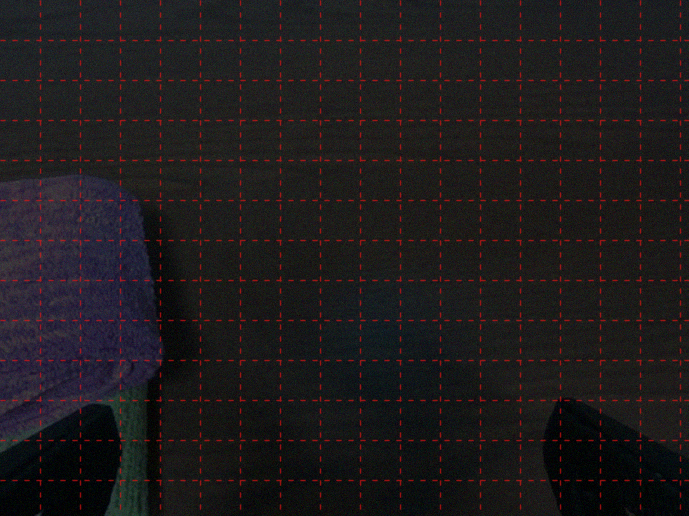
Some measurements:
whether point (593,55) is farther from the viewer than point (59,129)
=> yes
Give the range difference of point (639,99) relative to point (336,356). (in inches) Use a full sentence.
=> The depth of point (639,99) exceeds that of point (336,356) by 5.4 in.
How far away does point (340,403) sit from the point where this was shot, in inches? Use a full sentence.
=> Point (340,403) is at a depth of 8.3 in.
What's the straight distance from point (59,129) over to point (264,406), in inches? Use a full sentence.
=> The distance separating point (59,129) and point (264,406) is roughly 10.7 in.
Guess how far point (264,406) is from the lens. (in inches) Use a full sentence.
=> The photo places point (264,406) at a depth of 8.3 in.
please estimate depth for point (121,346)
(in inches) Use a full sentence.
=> The camera sees point (121,346) at a depth of 6.6 in.
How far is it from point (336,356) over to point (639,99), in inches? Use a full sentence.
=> Point (336,356) and point (639,99) are 12.4 in apart.
